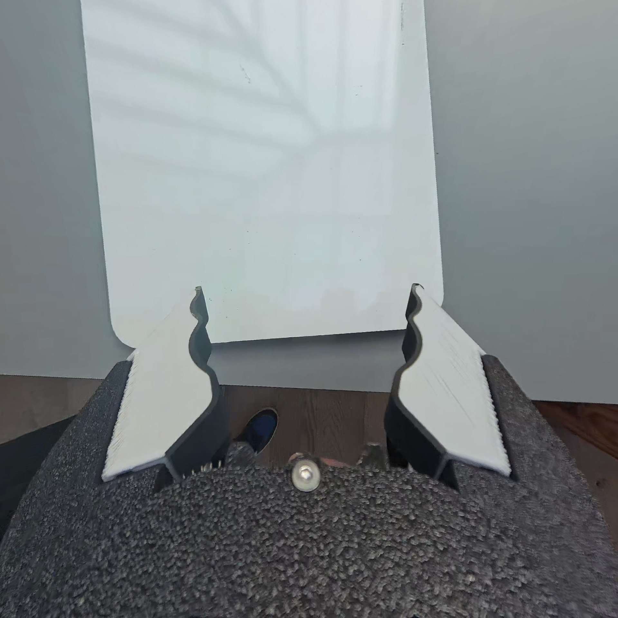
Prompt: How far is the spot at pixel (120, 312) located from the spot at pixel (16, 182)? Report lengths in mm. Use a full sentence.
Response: The direct distance between the spot at pixel (120, 312) and the spot at pixel (16, 182) works out to 137 mm.

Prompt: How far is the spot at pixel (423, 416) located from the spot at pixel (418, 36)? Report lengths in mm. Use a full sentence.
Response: The direct distance between the spot at pixel (423, 416) and the spot at pixel (418, 36) works out to 225 mm.

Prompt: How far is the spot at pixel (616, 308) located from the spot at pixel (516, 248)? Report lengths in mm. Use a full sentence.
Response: The direct distance between the spot at pixel (616, 308) and the spot at pixel (516, 248) works out to 69 mm.

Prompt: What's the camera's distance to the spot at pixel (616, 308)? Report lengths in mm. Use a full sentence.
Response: In camera coordinates, the spot at pixel (616, 308) has a depth of 160 mm.

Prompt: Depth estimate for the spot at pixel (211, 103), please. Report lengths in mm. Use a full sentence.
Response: The spot at pixel (211, 103) appears at a camera distance of 178 mm.

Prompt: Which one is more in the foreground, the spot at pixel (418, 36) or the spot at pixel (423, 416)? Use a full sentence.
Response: Between the spot at pixel (418, 36) and the spot at pixel (423, 416), the lens is nearest to the spot at pixel (423, 416).

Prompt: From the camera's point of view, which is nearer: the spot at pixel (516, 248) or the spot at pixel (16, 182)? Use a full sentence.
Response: In the depth comparison of the spot at pixel (516, 248) and the spot at pixel (16, 182), the closer one is the spot at pixel (516, 248).

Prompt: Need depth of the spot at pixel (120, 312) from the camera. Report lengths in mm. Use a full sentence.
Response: The distance from the camera to the spot at pixel (120, 312) comes out to 191 mm.

